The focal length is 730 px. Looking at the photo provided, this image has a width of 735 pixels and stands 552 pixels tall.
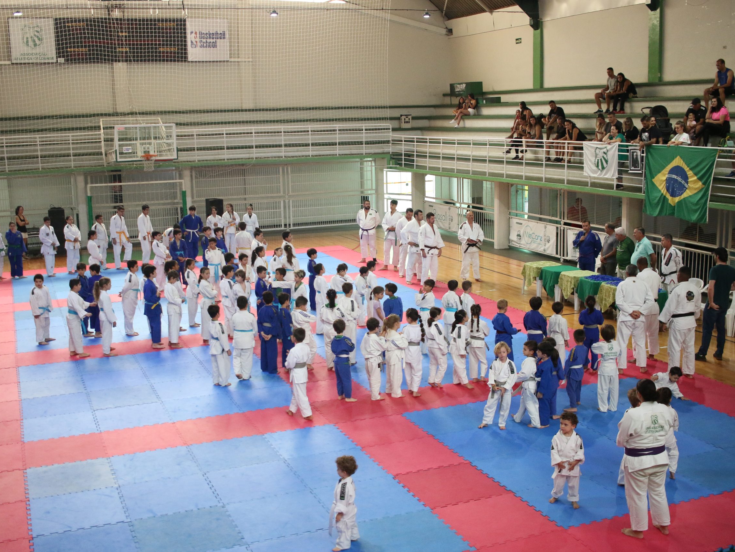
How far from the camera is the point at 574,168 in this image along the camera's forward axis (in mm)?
19122

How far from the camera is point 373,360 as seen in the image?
10597mm

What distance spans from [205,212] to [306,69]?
21.5ft

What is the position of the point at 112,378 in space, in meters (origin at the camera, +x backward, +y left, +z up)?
(-12.10, 4.25, -1.70)

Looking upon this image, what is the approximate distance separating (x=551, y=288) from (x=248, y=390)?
291 inches

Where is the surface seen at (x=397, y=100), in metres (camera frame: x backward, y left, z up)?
(-28.73, -1.17, 6.90)

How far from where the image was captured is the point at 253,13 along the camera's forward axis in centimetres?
2574

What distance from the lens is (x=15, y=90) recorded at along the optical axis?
77.6 ft

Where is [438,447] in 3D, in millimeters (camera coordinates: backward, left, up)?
(-9339, -899, -2186)

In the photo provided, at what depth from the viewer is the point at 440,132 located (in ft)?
90.1

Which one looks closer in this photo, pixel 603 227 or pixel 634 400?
pixel 634 400

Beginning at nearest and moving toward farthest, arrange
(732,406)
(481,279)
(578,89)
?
(732,406) < (481,279) < (578,89)

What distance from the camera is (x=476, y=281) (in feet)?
60.3

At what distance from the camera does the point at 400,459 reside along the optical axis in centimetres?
906

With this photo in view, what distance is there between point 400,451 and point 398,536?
190cm

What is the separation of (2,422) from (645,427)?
8.53 metres

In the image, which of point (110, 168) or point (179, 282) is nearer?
point (179, 282)

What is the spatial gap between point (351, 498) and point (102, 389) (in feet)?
20.1

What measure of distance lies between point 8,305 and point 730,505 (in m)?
15.2

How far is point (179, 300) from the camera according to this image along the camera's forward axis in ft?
42.8

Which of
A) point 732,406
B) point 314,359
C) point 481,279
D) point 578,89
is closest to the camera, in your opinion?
point 732,406

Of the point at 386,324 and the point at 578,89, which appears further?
the point at 578,89

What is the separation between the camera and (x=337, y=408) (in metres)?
10.6
